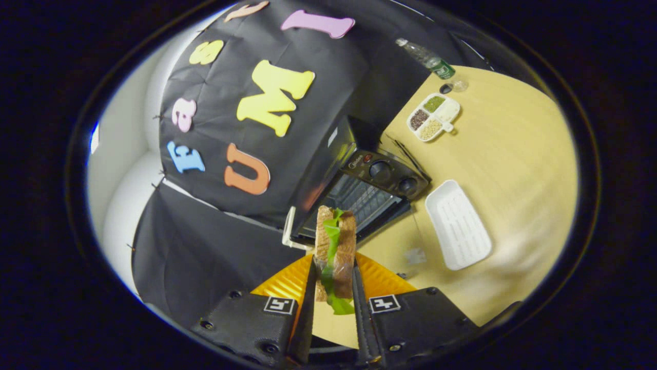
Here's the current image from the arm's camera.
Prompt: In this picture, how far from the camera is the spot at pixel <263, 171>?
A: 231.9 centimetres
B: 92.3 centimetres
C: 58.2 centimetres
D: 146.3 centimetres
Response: B

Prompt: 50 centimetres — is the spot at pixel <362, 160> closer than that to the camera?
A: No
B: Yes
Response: B

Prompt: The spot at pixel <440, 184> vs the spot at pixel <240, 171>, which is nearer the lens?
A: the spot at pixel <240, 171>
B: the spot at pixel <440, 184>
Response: B

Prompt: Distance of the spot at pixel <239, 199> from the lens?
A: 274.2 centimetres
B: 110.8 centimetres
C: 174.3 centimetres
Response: B

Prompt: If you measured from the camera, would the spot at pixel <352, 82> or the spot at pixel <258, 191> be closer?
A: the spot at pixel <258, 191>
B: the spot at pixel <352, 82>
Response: B

